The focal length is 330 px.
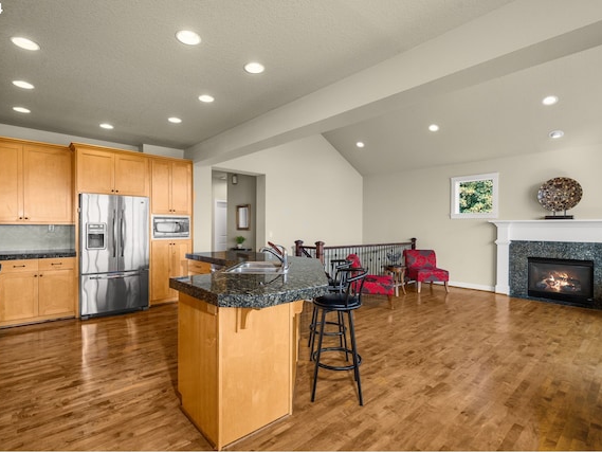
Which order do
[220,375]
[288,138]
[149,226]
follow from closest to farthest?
[220,375] → [288,138] → [149,226]

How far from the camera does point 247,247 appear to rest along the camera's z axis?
757 cm

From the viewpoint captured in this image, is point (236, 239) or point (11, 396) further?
point (236, 239)

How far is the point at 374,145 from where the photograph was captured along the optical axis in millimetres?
7388

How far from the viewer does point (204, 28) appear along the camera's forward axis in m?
2.31

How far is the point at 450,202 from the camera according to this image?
7.12 metres

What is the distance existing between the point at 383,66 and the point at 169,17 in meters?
1.66

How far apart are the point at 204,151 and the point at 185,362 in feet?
12.8

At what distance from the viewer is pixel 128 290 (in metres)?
4.69

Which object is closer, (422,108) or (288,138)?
(288,138)

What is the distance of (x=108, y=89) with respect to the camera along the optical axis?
10.8ft

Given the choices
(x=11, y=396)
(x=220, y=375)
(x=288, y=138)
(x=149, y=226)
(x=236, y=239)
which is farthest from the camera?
(x=236, y=239)

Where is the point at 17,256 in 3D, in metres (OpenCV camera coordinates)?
(-3.51, 0.38, 3.94)

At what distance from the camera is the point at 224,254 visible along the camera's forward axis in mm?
3977

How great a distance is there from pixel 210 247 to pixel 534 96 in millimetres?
5670

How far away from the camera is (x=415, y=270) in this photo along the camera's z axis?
21.5 ft

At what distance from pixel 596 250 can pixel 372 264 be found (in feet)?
12.5

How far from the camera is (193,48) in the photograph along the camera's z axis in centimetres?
256

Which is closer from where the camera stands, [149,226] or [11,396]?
[11,396]

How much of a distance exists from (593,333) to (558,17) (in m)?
3.92

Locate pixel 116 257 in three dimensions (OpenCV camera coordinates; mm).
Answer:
(-2647, 456, 4606)

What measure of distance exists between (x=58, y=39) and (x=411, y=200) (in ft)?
23.0

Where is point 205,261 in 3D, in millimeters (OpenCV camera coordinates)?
(-1090, 410, 3684)
